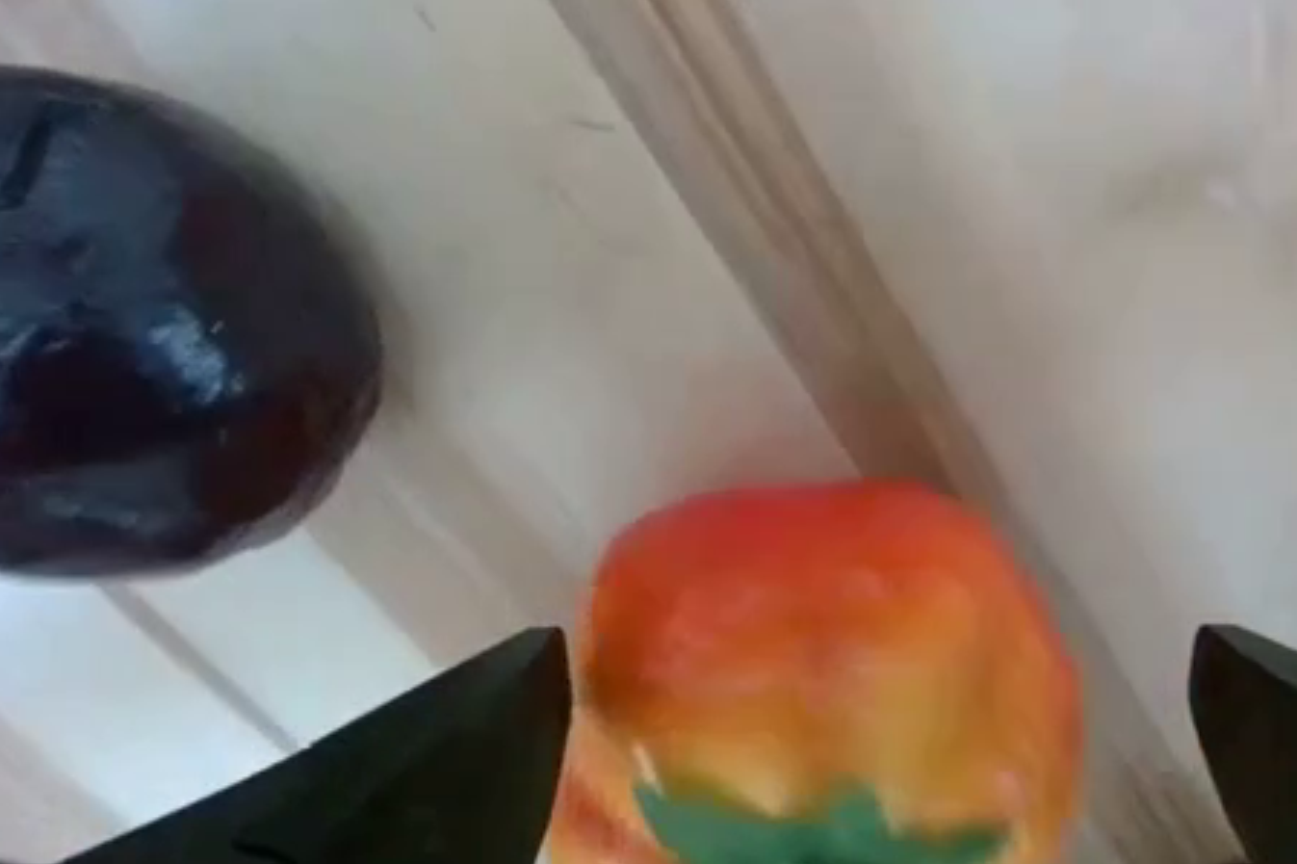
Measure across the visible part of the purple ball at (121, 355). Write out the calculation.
Actual size ≈ 5.7 cm
Opposite edges: (121, 85), (121, 576)
Size in the image = 576 − 85 = 491 px
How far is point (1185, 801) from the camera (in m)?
0.18
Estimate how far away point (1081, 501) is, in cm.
15.3
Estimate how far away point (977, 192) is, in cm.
13.1
